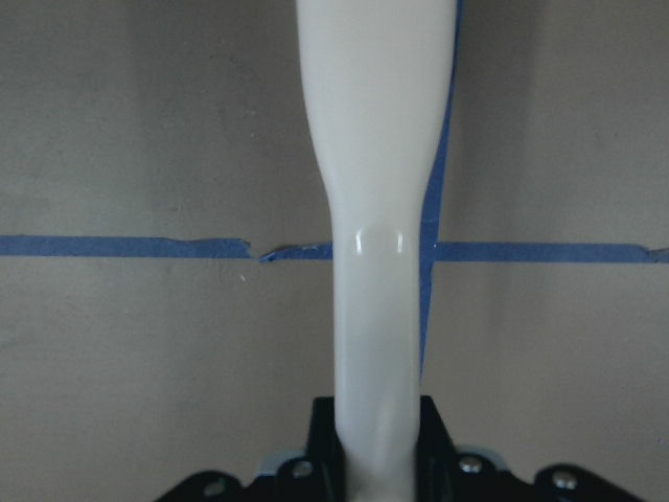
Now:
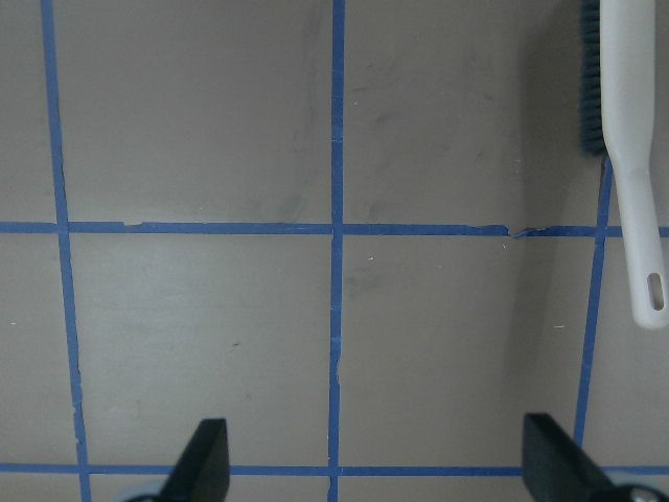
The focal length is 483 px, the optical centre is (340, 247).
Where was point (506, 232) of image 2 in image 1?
[244, 252]
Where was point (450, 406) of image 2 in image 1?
out of view
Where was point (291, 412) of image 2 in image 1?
out of view
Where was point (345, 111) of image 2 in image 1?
out of view
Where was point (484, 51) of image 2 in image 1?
out of view
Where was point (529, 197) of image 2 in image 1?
[281, 186]
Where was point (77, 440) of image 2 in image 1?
out of view
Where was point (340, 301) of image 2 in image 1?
out of view
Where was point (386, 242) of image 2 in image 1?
[13, 268]
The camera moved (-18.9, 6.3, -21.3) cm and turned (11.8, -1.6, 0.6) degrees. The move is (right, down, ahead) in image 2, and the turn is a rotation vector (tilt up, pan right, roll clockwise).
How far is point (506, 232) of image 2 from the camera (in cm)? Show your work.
Match in image 1: (244, 252)
Lens distortion: small
Corrected for the turn = (244, 252) rotated by (-11.8, 1.6, -0.6) degrees = (256, 354)
Shift in x = 256 − 506 = -250 px
Pixels from centre = 256 − 340 = -84 px
Depth = (focal length × move right − pixels from centre × move ahead) / shift = (483 × (-18.9) − (-84) × (-21.3)) / (-250) = (-9128.7 − 1789.2) / (-250) = -10917.9 / (-250) = 43.7 cm
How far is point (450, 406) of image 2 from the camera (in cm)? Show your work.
Match in image 1: out of view, so can't triangulate
Estimated depth ≈ 46.7 cm
